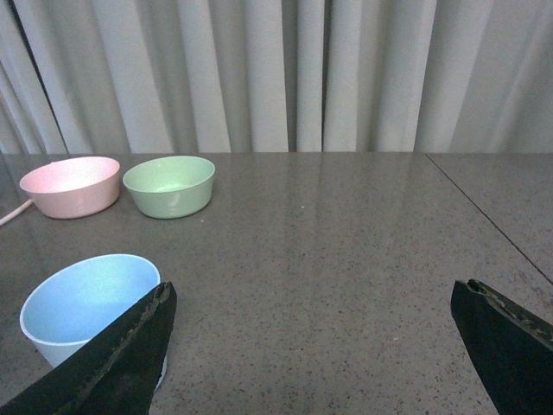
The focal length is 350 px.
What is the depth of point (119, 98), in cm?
60.7
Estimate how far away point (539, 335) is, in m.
0.072
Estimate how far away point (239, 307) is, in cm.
30.8
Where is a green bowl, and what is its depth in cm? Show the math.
Position in the image: (185, 190)
Endpoints: (130, 193), (212, 181)
Size in the image = √((212 - 130)² + (193 - 181)²) = 83 px
Physical size ≈ 10.1 cm
Distance = focal length × physical size / size in the image = 350 × 10.1 / 83 = 42.6 cm
